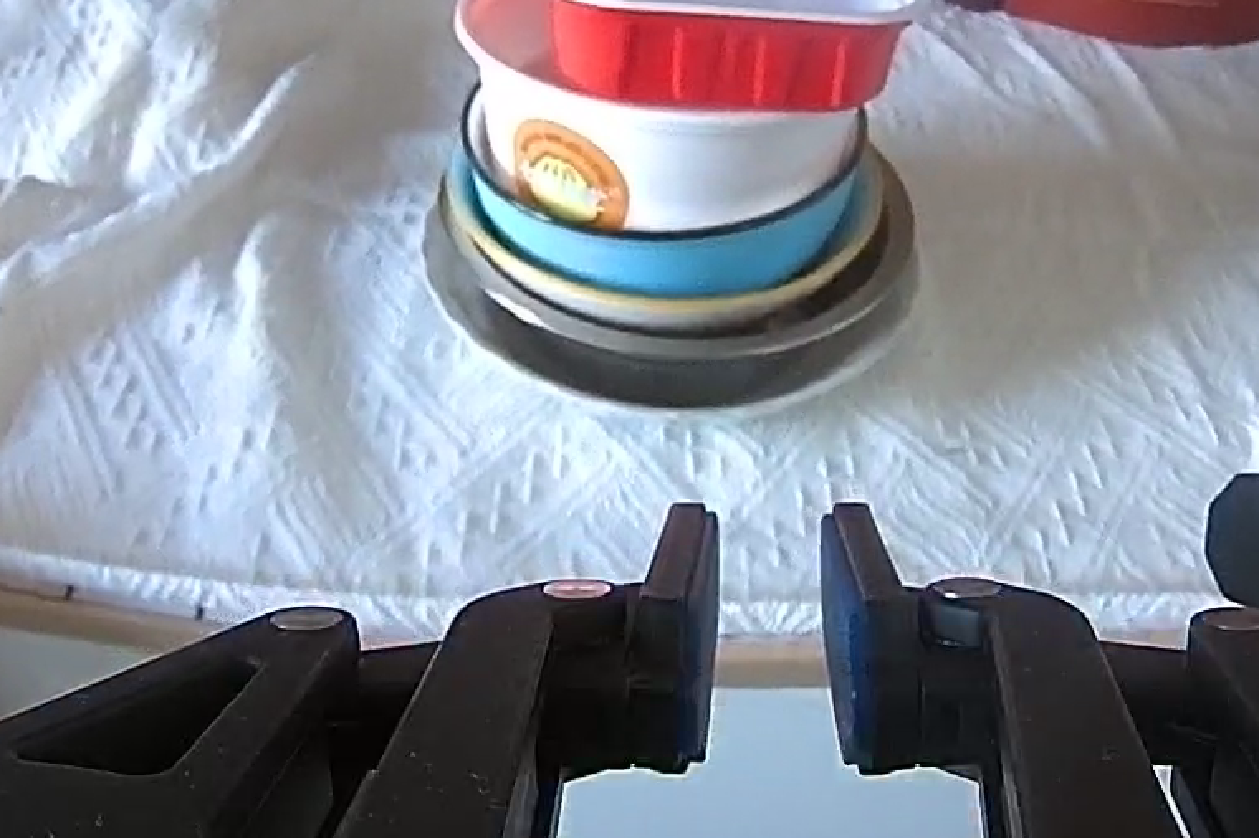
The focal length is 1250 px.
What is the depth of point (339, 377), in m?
0.449
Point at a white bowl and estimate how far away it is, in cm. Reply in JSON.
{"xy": [594, 162], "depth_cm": 37.2}
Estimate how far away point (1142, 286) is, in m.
0.545
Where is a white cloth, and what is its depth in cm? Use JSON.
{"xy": [7, 207], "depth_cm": 46.4}
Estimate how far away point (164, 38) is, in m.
0.543
